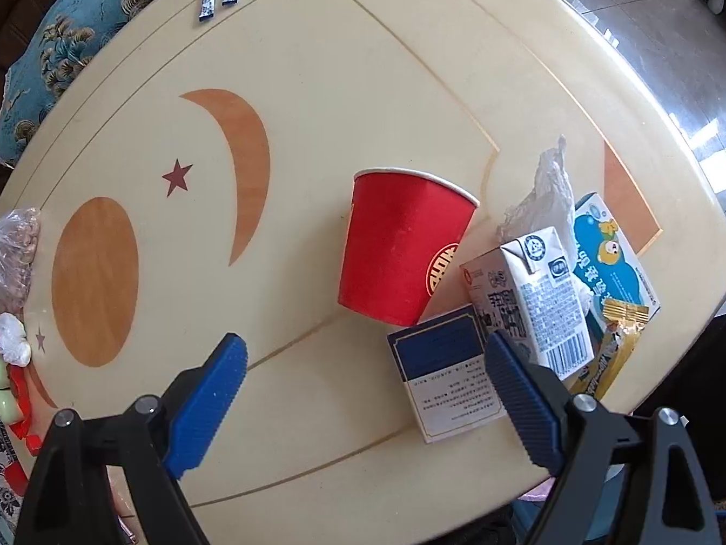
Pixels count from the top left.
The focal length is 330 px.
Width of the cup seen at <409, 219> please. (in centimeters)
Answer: Around 6.5 centimeters.
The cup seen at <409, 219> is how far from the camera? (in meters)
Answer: Around 0.181 meters.
